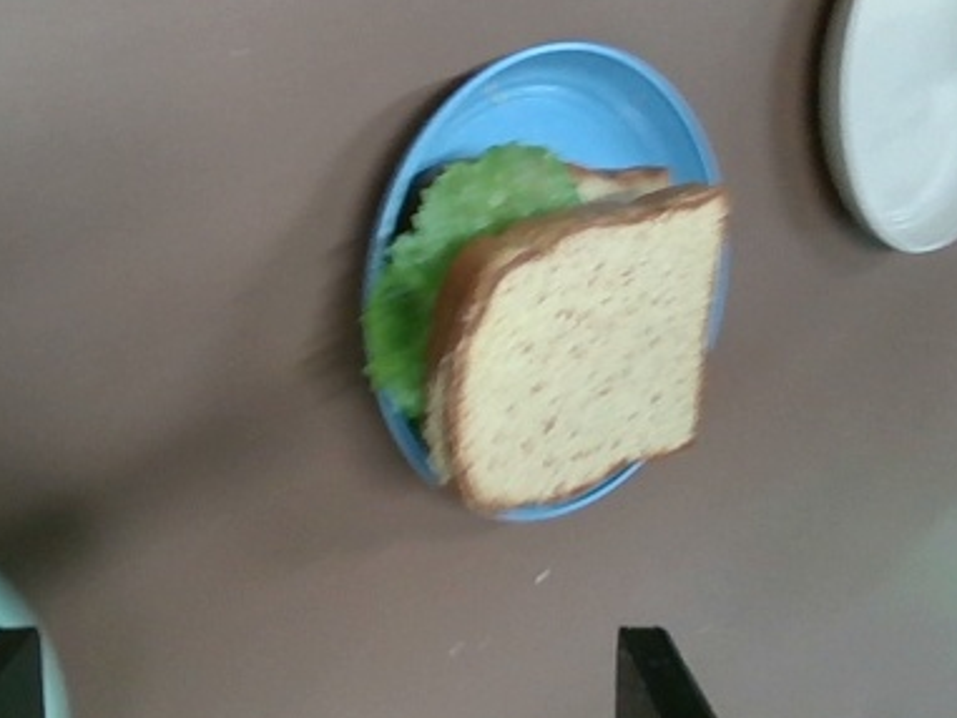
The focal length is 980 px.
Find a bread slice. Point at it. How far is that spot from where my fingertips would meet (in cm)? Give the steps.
Where the fingertips would meet: pixel (334, 647), depth: about 16.4 cm
Bread slice: pixel (573, 317), depth: about 35.4 cm
Forward = object depth - fingertip depth = 35.4 - 16.4 = 19.0 cm
Right of the fingertips: about 7.5 cm
Down from the fingertips: about -4.8 cm
Straight-line distance = sqrt(forward^2 + right^2 + down^2) = sqrt(19.0^2 + 7.5^2 + (-4.8)^2) = 21.0 cm
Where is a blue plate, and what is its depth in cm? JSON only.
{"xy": [591, 104], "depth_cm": 42.7}
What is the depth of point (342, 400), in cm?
38.3
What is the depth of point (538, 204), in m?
0.36
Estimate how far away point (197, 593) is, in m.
0.35
